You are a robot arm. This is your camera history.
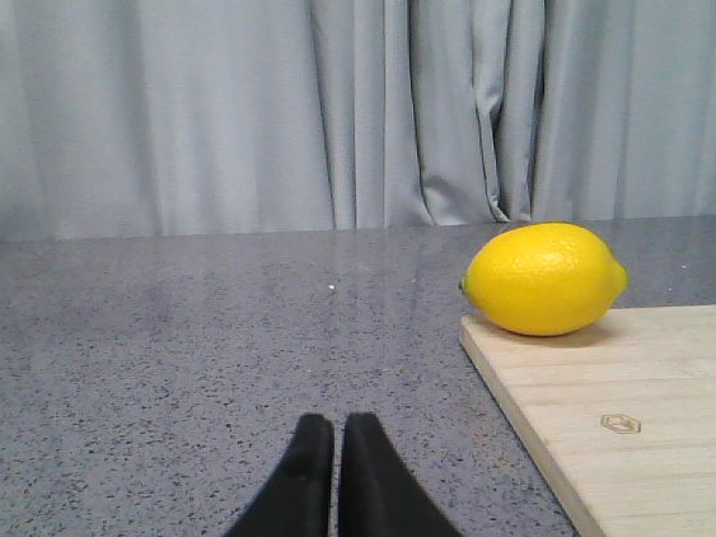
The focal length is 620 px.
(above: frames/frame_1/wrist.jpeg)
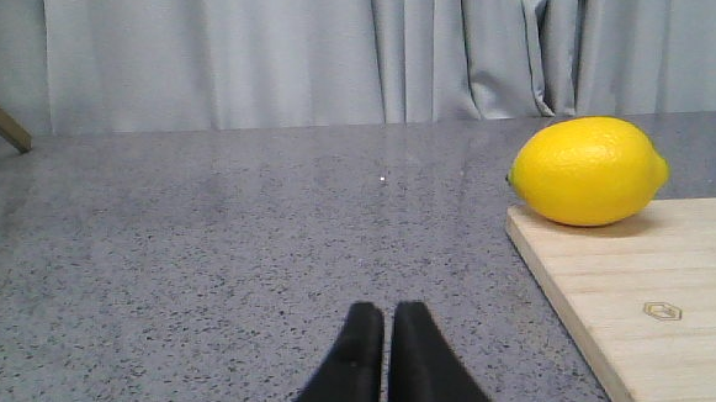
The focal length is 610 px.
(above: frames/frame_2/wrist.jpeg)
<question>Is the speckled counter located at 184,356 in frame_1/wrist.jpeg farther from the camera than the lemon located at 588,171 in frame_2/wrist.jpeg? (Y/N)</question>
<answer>Y.</answer>
